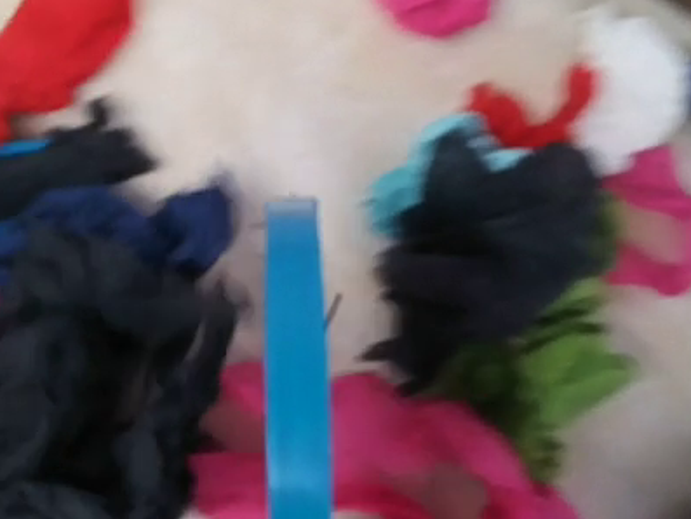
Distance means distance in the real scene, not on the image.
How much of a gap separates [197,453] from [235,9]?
0.127 m

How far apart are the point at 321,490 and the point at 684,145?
0.209 m

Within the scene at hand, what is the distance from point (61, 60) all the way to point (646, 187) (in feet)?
0.571

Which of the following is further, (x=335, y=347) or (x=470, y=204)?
(x=335, y=347)

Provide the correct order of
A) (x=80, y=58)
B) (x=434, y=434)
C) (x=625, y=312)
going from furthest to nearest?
(x=625, y=312) → (x=80, y=58) → (x=434, y=434)

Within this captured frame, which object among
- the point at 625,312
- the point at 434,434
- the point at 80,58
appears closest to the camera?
the point at 434,434

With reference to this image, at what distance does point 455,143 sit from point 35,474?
5.02 inches

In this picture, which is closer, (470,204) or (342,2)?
(470,204)

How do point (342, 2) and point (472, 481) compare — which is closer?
point (472, 481)

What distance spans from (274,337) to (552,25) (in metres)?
0.192

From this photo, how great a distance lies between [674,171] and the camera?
0.266 meters

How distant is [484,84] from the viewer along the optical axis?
25.0 cm

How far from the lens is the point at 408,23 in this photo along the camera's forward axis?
25.7 centimetres

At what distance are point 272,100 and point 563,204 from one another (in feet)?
0.291

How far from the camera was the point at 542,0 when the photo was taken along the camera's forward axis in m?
0.273

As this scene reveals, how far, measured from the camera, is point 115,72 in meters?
0.242

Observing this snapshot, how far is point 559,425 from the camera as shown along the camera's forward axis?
0.721ft

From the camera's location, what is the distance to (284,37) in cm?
25.4

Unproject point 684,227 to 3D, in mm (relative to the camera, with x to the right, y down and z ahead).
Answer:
(104, -10, 265)

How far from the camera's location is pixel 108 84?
0.790 feet

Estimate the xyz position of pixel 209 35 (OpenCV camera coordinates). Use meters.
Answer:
(-0.039, -0.065, 0.249)

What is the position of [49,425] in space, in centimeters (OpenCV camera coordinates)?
(-6.6, 3.8, 19.1)

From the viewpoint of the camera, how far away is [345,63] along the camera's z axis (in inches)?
10.08
